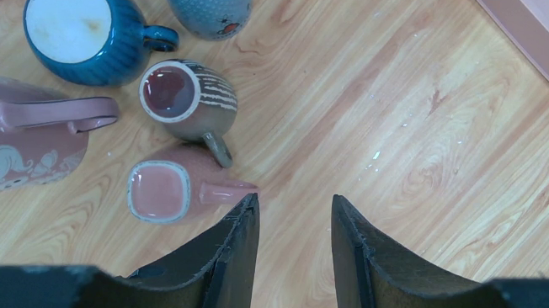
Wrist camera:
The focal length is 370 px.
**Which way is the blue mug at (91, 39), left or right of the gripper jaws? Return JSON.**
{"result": "left"}

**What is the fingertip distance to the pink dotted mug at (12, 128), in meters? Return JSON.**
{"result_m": 0.203}

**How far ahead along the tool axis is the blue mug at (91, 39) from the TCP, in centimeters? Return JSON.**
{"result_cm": 15.2}

